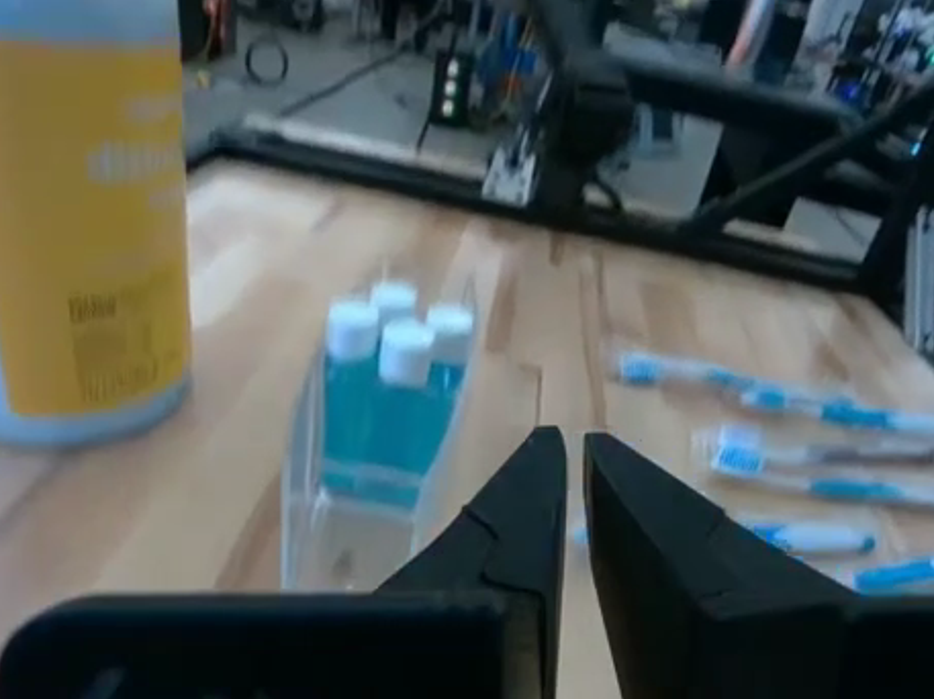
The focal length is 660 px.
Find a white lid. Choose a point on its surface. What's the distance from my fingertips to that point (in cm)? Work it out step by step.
Where the fingertips would meet: pixel (576, 453), depth ≈ 11.0 cm
White lid: pixel (407, 336), depth ≈ 28.7 cm
Forward = object depth − fingertip depth = 28.7 − 11.0 = 17.7 cm
Right of the fingertips ≈ -5.7 cm
Down from the fingertips ≈ -2.0 cm
Distance = √(forward² + right² + down²) = √(17.7² + (-5.7)² + (-2.0)²) = 18.7 cm
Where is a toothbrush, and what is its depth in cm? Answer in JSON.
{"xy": [738, 460], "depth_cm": 40.4}
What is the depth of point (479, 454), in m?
0.38
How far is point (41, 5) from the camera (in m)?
0.23
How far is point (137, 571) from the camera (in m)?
0.27
